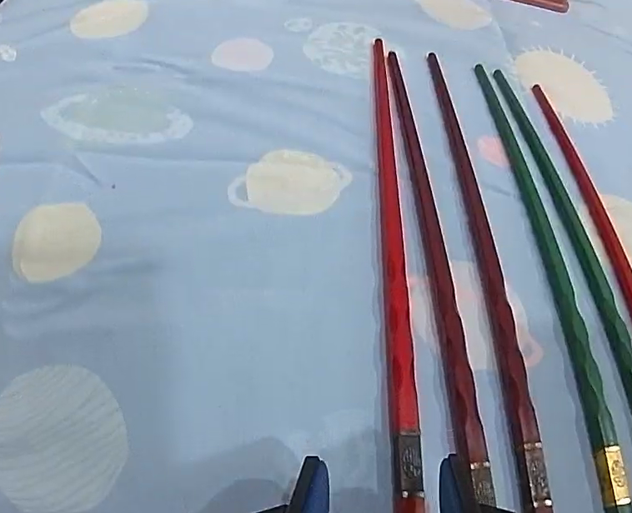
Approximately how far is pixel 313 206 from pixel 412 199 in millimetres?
38

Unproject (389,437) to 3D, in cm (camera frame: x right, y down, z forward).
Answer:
(2.1, 5.2, 14.1)

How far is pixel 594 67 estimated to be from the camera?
0.921 feet

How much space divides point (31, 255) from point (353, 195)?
0.120 m

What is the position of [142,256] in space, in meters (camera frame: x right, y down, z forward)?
(-0.059, -0.001, 0.167)

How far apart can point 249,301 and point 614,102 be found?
24.4cm

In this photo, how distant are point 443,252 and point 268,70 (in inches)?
4.82

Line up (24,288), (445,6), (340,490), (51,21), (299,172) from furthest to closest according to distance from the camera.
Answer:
(445,6) → (51,21) → (299,172) → (24,288) → (340,490)

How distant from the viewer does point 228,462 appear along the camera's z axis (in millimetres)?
133

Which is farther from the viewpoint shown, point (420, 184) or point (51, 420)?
point (420, 184)

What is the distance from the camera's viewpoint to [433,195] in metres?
0.196

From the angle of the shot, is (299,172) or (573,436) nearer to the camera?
(573,436)

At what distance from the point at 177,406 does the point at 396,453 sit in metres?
0.065

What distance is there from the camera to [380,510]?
12.8 centimetres

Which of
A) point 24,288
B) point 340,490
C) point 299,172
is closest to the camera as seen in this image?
point 340,490

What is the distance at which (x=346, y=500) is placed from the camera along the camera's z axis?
129 millimetres

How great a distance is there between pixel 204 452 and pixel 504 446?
9.0 centimetres

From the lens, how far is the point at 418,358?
156 mm

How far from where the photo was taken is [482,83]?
9.64 inches

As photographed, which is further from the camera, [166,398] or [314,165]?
[314,165]

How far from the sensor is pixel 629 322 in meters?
0.173

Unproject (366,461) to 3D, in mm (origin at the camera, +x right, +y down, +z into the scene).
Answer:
(14, 58, 136)

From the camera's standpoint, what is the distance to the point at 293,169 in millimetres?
196
